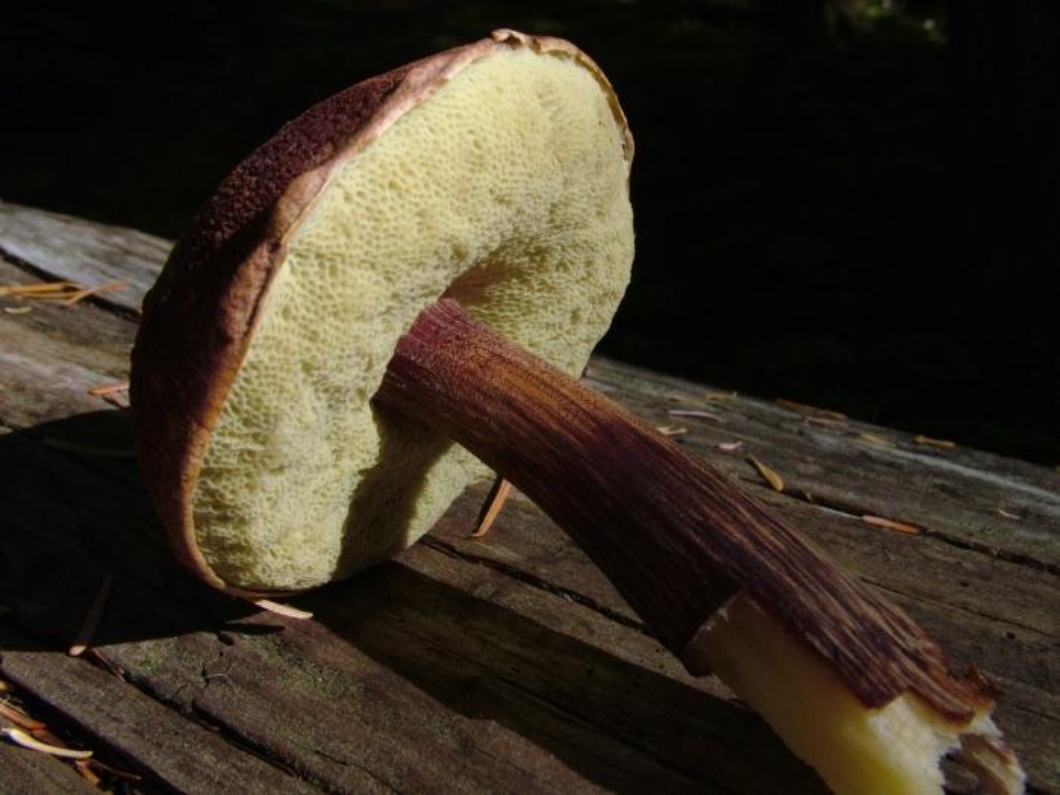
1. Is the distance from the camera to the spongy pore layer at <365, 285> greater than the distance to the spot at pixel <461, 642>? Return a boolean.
false
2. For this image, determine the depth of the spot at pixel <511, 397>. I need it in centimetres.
20.5
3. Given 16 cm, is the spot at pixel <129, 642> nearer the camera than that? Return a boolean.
false
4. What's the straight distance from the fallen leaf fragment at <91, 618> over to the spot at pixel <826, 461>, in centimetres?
13.1
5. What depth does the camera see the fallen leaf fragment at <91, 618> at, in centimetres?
21.7
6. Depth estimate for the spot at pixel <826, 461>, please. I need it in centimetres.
27.4
